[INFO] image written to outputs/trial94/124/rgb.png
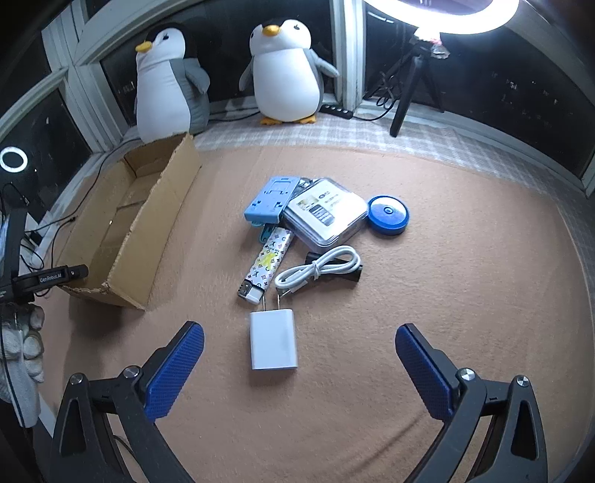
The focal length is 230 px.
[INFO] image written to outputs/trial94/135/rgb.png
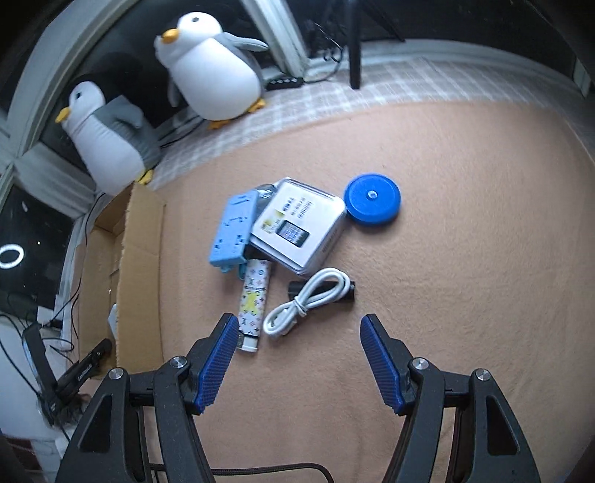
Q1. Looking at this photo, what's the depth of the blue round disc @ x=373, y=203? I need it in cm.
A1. 17.9 centimeters

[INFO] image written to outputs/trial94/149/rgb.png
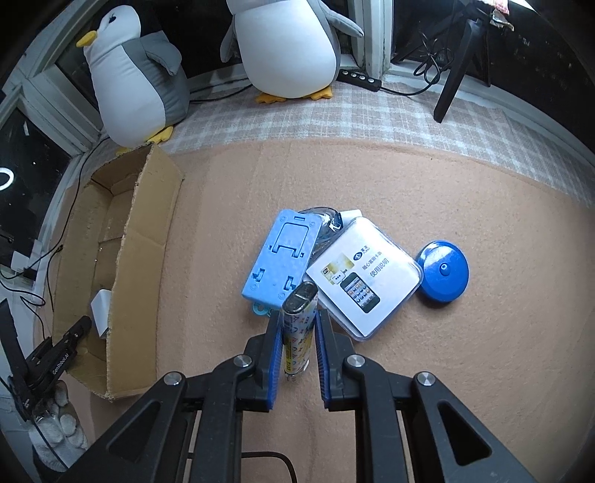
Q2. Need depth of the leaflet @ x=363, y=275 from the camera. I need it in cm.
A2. 15.4 centimeters

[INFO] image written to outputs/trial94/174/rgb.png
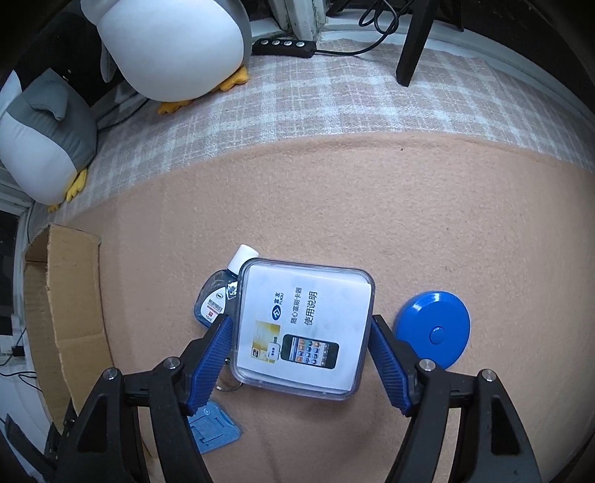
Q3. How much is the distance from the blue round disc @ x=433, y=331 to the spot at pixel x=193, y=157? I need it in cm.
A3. 21.2 centimeters

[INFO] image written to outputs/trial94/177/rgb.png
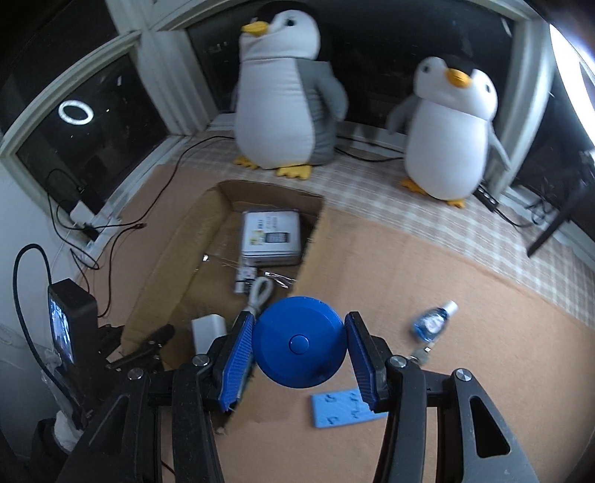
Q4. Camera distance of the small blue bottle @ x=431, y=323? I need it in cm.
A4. 20.2 centimeters

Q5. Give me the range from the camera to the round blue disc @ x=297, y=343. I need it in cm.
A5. 10.3 centimeters

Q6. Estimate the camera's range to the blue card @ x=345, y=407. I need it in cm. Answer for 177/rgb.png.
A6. 18.9 centimeters

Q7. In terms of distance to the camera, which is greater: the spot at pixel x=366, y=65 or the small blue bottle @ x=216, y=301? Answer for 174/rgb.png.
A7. the spot at pixel x=366, y=65

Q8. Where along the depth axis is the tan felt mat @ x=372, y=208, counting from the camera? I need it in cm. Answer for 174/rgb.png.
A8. 13.4 centimeters

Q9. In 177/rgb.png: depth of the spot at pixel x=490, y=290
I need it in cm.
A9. 21.6 centimeters

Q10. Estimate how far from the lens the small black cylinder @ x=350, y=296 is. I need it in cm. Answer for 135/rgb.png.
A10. 16.5 centimeters

